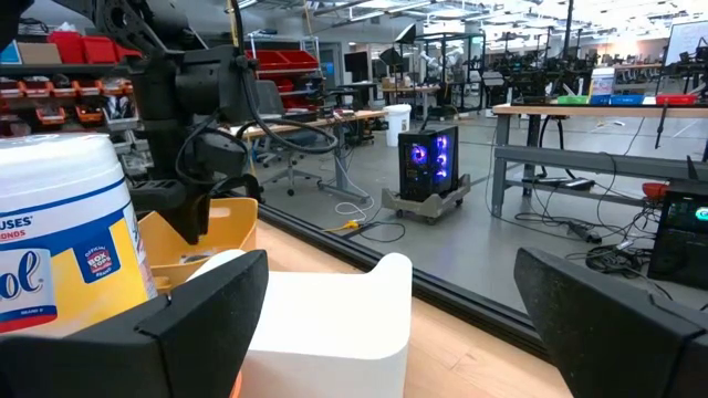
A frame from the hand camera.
Query: The dark blue label at (94, 252): left or right of the hand?
Result: left
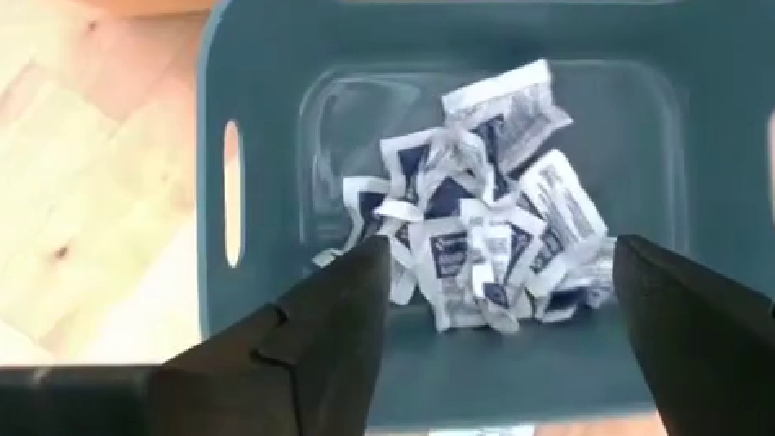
Query: The packet at (503, 106): left or right of the hand?
Result: right
